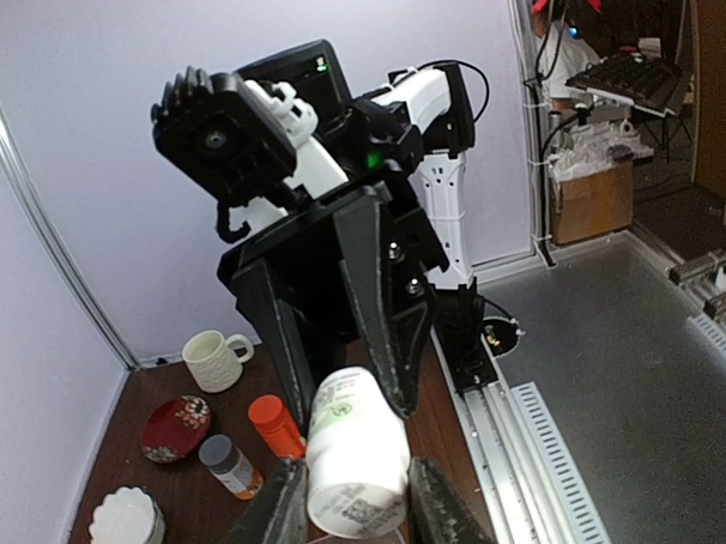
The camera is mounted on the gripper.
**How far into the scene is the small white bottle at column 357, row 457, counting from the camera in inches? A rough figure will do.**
4 inches.

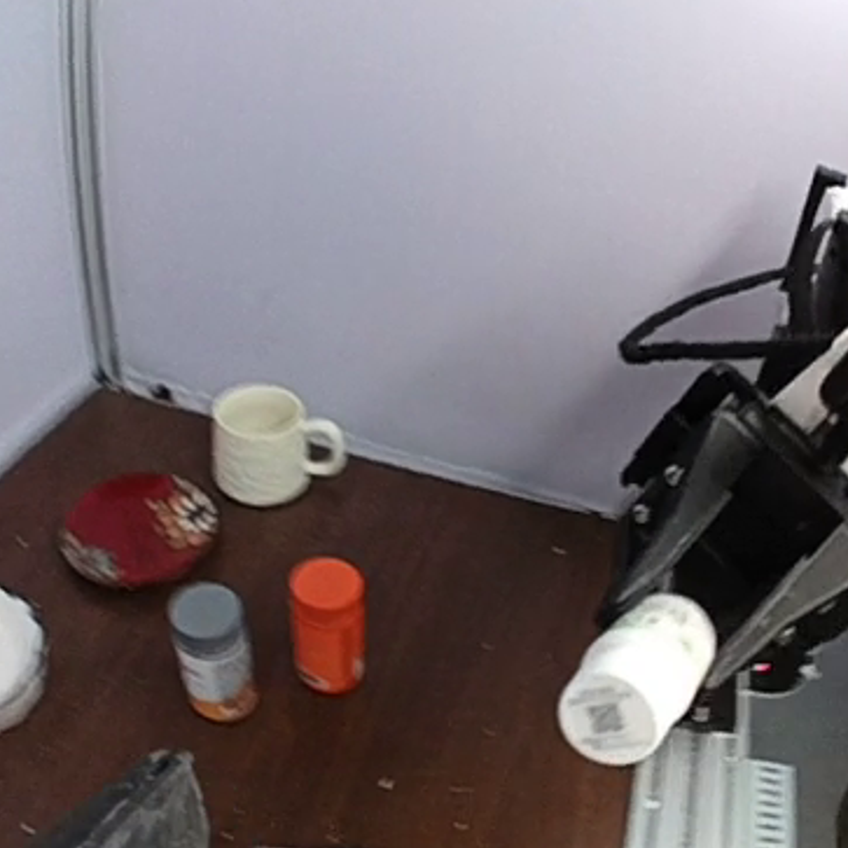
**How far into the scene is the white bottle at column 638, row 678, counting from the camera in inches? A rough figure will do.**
7 inches.

